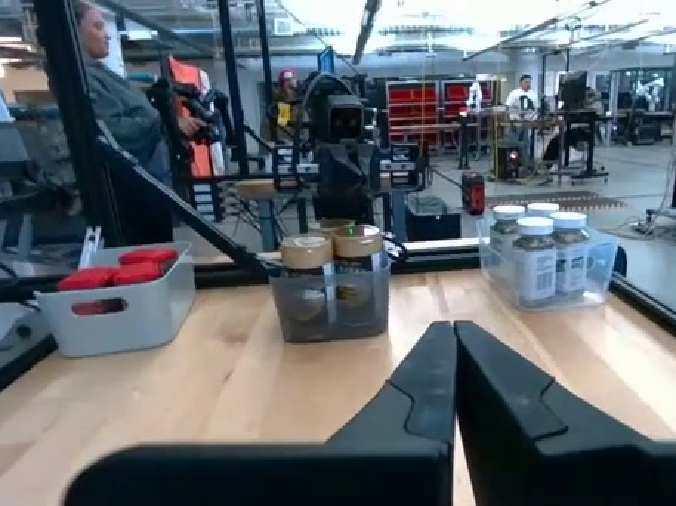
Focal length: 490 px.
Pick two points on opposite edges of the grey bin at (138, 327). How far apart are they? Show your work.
Real size ~ 18.6 cm
Edge pixels: (55, 337), (195, 280)
Apparent size = sqrt((195 - 55)**2 + (337 - 280)**2) = 151 px
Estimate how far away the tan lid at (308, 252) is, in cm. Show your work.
Real size ~ 5.6 cm
Edge pixels: (280, 252), (332, 252)
Apparent size = 332 - 280 = 52 px
Distance = focal length * real size / apparent size = 490 * 5.6 / 52 = 52.8 cm
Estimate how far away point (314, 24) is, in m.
3.722
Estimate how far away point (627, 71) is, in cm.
473.9
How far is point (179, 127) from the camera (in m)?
2.454
